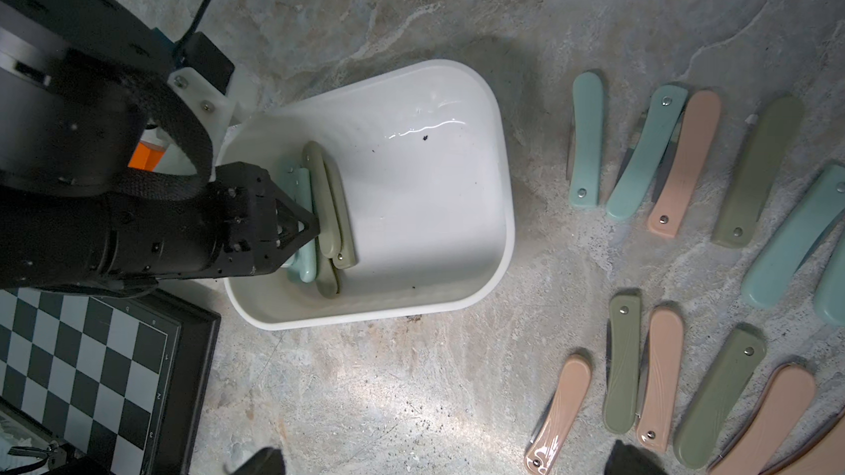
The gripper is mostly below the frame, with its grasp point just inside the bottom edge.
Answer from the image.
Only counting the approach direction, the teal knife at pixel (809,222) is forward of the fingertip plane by 15.4 centimetres.
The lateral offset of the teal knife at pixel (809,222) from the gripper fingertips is 24.6 centimetres to the right.
